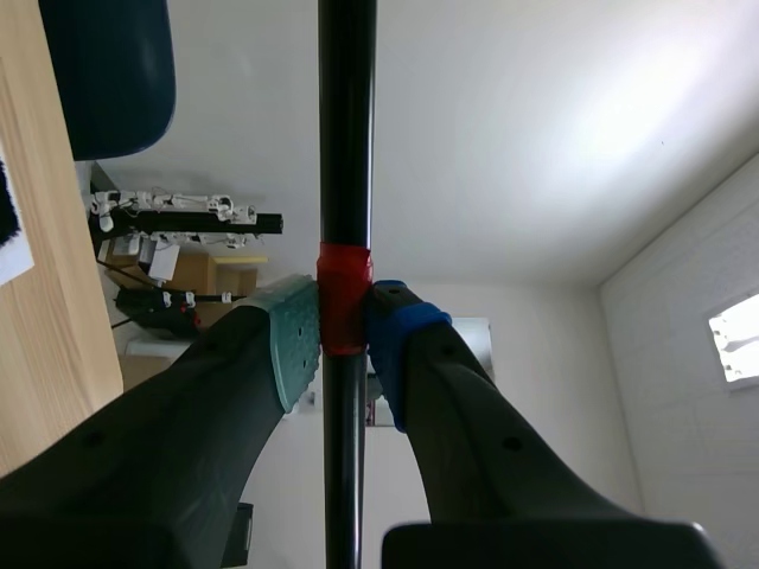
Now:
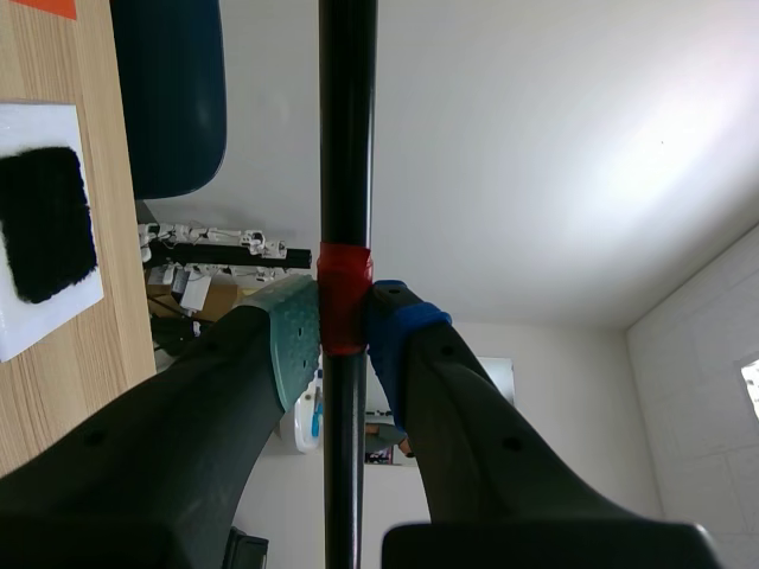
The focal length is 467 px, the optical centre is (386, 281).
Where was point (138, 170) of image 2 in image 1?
[77, 126]
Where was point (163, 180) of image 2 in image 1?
[107, 138]
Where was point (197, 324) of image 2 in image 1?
[167, 294]
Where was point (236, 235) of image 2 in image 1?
[202, 200]
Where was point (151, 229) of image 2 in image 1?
[111, 197]
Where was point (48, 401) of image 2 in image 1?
out of view
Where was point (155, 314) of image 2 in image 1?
[124, 286]
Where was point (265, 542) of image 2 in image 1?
[249, 506]
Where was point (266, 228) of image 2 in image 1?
[233, 192]
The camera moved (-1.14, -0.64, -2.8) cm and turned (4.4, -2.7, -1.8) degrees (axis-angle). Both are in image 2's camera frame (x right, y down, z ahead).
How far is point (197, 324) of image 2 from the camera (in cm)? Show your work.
In image 1: (167, 294)
Lens distortion: small
With the camera's turn undone = (167, 294) rotated by (-4.4, 2.7, 1.8) degrees = (192, 323)
Disparity in x = 192 - 197 = -5 px, too small to triangulate
Depth ≈ 193.6 cm
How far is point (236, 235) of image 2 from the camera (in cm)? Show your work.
In image 1: (202, 200)
Lens distortion: small
With the camera's turn undone = (202, 200) rotated by (-4.4, 2.7, 1.8) degrees = (231, 232)
Disparity in x = 231 - 236 = -5 px, too small to triangulate
Depth ≈ 184.6 cm
